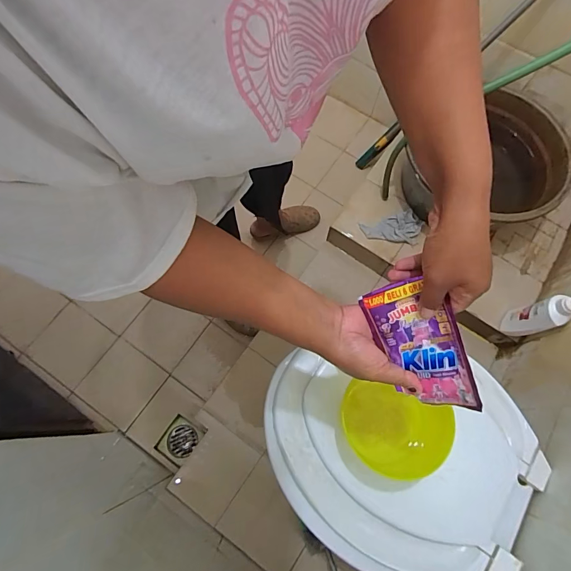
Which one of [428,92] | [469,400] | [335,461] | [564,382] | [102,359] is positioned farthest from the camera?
[102,359]

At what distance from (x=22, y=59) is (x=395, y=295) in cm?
34.3

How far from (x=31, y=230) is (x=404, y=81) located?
0.293 meters

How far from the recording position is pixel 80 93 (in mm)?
144

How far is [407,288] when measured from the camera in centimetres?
38.2

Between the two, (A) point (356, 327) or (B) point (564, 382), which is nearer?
(A) point (356, 327)

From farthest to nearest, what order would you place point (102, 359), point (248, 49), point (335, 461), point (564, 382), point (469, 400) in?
point (102, 359)
point (564, 382)
point (335, 461)
point (469, 400)
point (248, 49)

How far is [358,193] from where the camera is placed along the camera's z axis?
1.181 meters

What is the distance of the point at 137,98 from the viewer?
0.515 feet

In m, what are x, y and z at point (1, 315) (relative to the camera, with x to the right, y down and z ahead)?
(-0.919, 0.098, 1.213)

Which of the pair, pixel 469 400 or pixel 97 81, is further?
pixel 469 400

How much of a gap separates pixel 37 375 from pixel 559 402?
1.290 meters

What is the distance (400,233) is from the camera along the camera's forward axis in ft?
3.538

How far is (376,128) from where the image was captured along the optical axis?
1.499 m

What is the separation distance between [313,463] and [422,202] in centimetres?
72.6

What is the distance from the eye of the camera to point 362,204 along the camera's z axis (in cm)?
115.1

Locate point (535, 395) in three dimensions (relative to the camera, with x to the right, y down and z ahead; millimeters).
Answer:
(543, 239, 816)

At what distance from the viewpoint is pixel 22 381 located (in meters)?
1.037

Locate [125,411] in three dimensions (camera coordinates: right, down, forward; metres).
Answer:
(-0.420, 0.331, 0.982)

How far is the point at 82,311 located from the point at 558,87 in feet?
5.053

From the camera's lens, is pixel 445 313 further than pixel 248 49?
Yes

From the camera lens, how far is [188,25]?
0.496ft

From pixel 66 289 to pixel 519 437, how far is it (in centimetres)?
70.5
